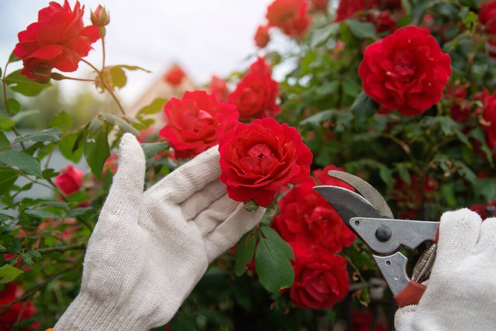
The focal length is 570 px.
A gripper closing on the red rose at x=406, y=70 needs an opening of about 3.3 inches.
Out of the red rose at x=406, y=70 and the pruner blade at x=348, y=203, closest to the camera is the pruner blade.
Measured along its longest side, the green leaf at x=97, y=147 is about 2.1 inches.
From the image, the width of the pruner blade at x=348, y=203 is estimated at 0.9 inches.
The range from the camera to the green leaf at x=97, y=147 is 19.9 inches.
